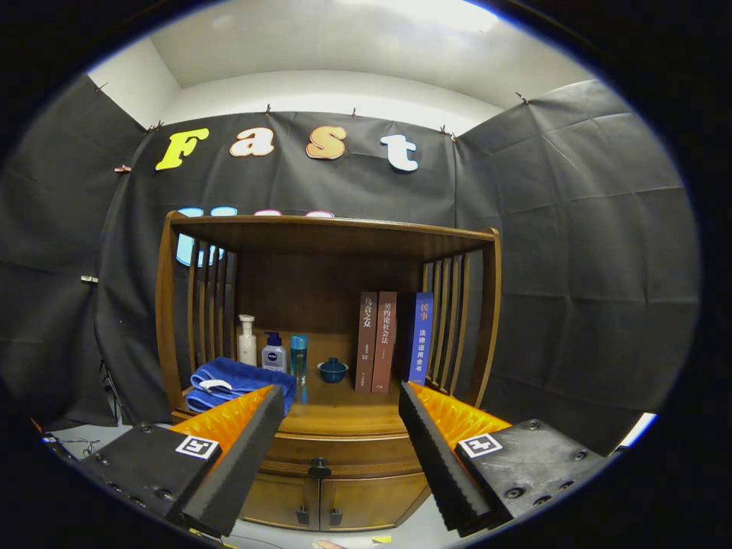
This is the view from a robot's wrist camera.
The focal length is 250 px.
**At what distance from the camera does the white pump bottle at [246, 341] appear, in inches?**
20 inches.

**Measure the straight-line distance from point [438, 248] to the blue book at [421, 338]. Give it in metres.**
0.22 metres.

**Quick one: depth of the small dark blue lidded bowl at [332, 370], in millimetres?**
547 millimetres.

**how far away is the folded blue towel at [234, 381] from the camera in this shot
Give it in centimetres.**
37 centimetres.

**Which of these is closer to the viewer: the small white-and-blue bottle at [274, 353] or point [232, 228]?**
Point [232, 228].

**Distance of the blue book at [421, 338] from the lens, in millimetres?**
518 millimetres.

